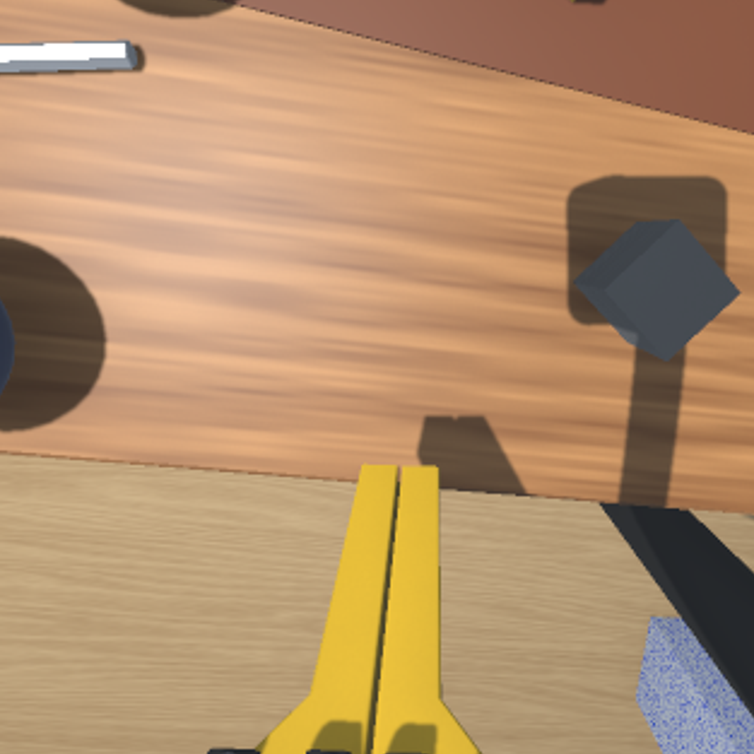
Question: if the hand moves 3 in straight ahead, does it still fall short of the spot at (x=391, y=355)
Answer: no

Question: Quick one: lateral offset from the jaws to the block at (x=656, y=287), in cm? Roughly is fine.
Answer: right: 6

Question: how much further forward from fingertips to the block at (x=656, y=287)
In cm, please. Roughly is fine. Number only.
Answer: 4

